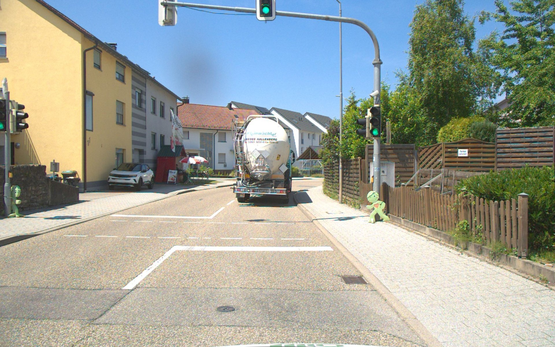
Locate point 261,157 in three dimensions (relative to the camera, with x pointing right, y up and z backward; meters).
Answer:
(-0.86, 0.54, -19.97)

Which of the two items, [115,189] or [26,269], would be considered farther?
[115,189]

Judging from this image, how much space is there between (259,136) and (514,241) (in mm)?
14154

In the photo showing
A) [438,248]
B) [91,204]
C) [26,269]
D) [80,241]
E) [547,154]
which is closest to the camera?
[26,269]

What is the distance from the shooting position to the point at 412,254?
26.6 feet

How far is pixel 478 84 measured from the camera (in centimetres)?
2288

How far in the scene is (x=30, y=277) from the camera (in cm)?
673

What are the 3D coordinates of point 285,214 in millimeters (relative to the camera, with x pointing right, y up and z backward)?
(135, -1517, -17117)

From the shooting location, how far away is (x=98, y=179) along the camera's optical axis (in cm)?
2607

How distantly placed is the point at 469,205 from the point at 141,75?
29099mm

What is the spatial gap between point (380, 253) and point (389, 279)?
79.2 inches

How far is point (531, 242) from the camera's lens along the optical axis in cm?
664

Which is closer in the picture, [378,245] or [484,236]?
[484,236]

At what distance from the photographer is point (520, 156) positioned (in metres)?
16.1

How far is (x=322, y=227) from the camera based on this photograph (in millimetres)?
12655

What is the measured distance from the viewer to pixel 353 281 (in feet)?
21.9

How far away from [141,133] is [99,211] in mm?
19573

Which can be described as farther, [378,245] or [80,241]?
[80,241]

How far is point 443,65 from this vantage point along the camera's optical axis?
2380 cm

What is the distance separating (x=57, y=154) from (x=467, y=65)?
21.2 m

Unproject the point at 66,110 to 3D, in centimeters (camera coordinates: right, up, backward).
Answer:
(-1107, 293, -2391)

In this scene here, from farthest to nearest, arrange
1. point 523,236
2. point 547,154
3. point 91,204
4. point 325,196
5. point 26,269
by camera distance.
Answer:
point 325,196 > point 91,204 > point 547,154 > point 26,269 > point 523,236

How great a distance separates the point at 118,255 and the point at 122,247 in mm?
814
